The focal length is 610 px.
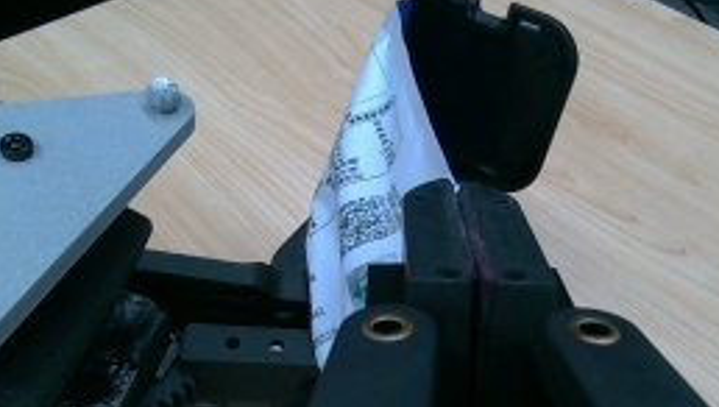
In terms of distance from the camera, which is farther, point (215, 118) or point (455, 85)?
point (215, 118)

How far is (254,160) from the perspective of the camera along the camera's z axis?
1.281ft

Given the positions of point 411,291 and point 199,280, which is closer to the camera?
point 411,291

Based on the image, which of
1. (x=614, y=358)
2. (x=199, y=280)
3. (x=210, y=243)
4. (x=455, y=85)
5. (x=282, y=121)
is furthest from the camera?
(x=282, y=121)

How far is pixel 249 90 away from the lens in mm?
435

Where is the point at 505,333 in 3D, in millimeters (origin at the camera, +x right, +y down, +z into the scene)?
(19, 17, 78)

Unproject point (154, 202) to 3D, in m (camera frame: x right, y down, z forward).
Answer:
(-0.120, -0.001, 0.368)

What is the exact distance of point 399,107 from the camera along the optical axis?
6.14 inches

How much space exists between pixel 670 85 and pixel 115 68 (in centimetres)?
40.8

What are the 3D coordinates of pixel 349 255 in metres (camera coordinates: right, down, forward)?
(-0.002, 0.012, 0.141)

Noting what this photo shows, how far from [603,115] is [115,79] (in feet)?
1.138

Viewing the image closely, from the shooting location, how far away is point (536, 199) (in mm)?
363

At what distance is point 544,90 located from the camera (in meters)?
0.217

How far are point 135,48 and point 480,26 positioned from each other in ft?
1.091

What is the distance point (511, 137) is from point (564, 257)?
0.425ft

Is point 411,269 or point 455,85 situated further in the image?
point 455,85

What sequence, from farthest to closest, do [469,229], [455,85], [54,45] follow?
[54,45], [455,85], [469,229]

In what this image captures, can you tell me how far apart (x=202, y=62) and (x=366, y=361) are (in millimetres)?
427

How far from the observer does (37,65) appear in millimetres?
458

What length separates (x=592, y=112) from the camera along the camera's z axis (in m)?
0.416

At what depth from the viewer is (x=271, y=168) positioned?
15.17 inches

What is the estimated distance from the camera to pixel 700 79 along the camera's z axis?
43.9 centimetres

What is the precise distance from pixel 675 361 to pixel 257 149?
10.72 inches
